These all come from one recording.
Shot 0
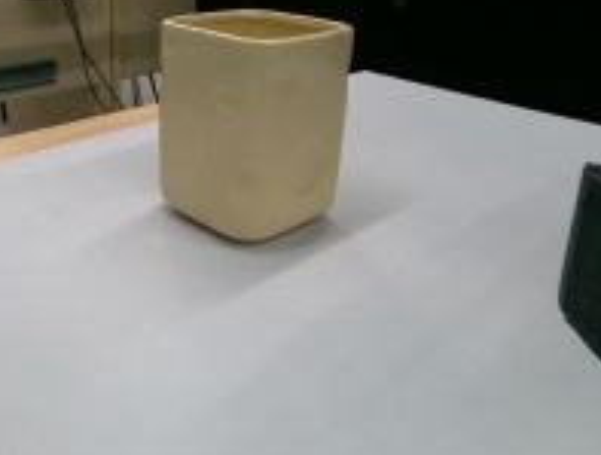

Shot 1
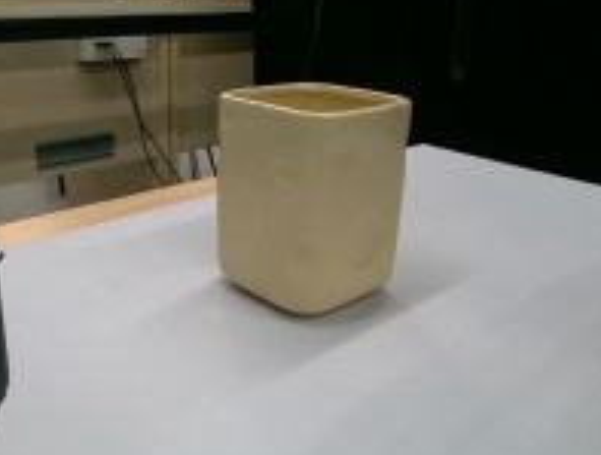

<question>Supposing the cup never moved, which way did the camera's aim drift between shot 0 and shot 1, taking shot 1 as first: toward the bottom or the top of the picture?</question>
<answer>the bottom</answer>
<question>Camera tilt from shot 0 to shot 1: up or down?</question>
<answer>up</answer>
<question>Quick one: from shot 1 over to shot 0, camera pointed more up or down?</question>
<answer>down</answer>
